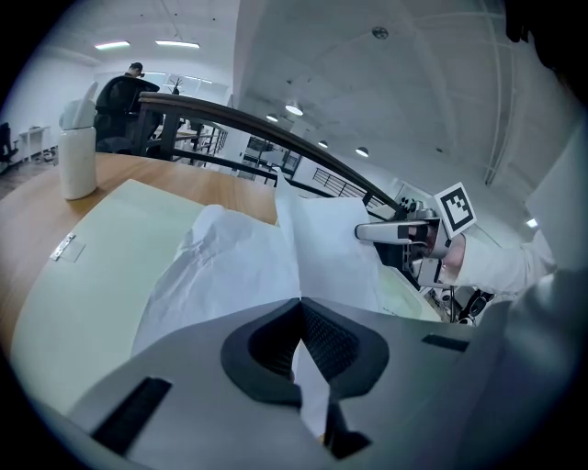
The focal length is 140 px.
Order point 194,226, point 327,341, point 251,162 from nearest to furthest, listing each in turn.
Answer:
1. point 327,341
2. point 194,226
3. point 251,162

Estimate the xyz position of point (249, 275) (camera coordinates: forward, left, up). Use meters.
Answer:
(0.180, 0.062, -0.058)

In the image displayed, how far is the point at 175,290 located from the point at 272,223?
25.0 centimetres

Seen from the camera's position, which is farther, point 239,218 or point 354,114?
point 354,114

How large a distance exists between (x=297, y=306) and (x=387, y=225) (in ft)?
0.53

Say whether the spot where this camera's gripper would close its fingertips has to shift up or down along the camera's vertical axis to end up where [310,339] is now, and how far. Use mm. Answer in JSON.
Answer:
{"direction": "down", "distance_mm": 25}

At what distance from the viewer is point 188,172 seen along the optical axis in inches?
14.84

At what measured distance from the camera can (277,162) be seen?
5.86m

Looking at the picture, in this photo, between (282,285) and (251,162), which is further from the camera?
(251,162)

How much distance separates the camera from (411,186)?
548.6cm

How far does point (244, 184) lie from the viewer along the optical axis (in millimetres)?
484

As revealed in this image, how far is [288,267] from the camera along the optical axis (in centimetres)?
22.8

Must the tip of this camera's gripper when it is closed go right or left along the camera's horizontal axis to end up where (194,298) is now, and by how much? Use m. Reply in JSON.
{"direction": "left", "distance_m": 0.114}

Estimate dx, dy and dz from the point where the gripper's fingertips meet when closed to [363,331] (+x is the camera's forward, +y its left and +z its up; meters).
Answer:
(-0.053, -0.027, 0.004)

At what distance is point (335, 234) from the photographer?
195 mm

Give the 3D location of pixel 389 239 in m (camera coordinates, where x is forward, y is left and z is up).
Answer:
(0.173, -0.132, -0.008)

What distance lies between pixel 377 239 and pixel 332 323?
0.511 feet

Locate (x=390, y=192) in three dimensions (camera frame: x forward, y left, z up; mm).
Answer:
(5800, -4632, 1992)

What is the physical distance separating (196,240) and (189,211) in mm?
65

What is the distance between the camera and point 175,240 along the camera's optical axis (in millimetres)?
149

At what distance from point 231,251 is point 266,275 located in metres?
0.07

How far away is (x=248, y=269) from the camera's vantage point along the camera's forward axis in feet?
0.62

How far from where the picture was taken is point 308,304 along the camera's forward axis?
0.10 metres

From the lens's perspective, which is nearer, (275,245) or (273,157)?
(275,245)

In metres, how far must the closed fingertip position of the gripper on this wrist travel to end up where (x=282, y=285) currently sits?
0.09

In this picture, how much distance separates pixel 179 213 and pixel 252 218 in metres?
0.13

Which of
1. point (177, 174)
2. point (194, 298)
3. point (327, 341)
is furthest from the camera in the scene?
point (177, 174)
